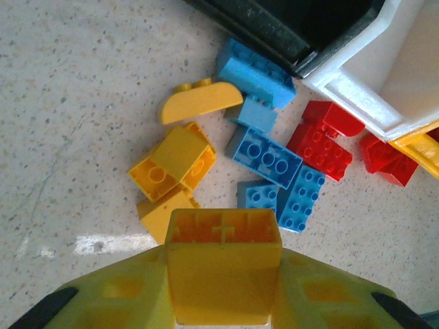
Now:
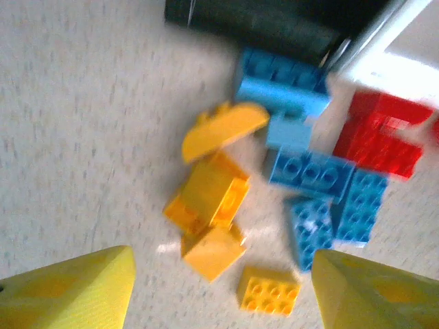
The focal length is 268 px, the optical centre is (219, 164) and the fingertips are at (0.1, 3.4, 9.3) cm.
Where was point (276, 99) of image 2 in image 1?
[252, 85]
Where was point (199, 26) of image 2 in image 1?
[196, 2]
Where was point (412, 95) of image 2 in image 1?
[352, 111]
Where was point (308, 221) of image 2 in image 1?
[258, 204]
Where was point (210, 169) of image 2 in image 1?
[187, 132]
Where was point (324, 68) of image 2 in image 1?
[292, 71]
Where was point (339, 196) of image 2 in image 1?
[286, 185]
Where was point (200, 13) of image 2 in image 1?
out of view
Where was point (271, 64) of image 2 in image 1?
[251, 55]
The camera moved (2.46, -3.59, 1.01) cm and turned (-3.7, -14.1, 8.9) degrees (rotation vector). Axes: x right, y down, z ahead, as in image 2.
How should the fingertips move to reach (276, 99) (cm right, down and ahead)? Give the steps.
Same point in image 1: (252, 85)
Lens distortion: small
With the camera's turn undone = (252, 85) rotated by (3.7, 14.1, -8.9) degrees = (308, 51)
Shift in y = 51 - 99 = -48 px
Pixels from centre = 51 - 164 = -113 px
Depth = (focal length * move down - pixels from centre * move ahead) / shift = (268 * (-3.59) - (-113) * 1.01) / (-48) = (-962.12 - (-114.13)) / (-48) = -847.99 / (-48) = 17.7 cm
Right of the camera = (x - centre x) * depth / focal length = (276 - 219) * 17.7 / 268 = 3.8 cm
Down from the camera = (y - centre y) * depth / focal length = (99 - 164) * 17.7 / 268 = -4.3 cm
From the fingertips = (right, down, depth) - fingertips = (3.8, -4.3, 17.7) - (0.1, 3.4, 9.3) = (3.7, -7.7, 8.4) cm
Between the fingers? no
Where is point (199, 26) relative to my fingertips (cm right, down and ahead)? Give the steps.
Same point in image 1: (196, 2)
Lens distortion: small
With the camera's turn undone = (196, 2) rotated by (3.7, 14.1, -8.9) degrees = (235, -22)
Shift in y = -22 - 26 = -48 px
Pixels from centre = -22 - 164 = -186 px
Depth = (focal length * move down - pixels from centre * move ahead) / shift = (268 * (-3.59) - (-186) * 1.01) / (-48) = (-962.12 - (-187.86)) / (-48) = -774.26 / (-48) = 16.1 cm
Right of the camera = (x - centre x) * depth / focal length = (199 - 219) * 16.1 / 268 = -1.2 cm
Down from the camera = (y - centre y) * depth / focal length = (26 - 164) * 16.1 / 268 = -8.3 cm
From the fingertips = (right, down, depth) - fingertips = (-1.2, -8.3, 16.1) - (0.1, 3.4, 9.3) = (-1.3, -11.7, 6.8) cm
Between the fingers? no
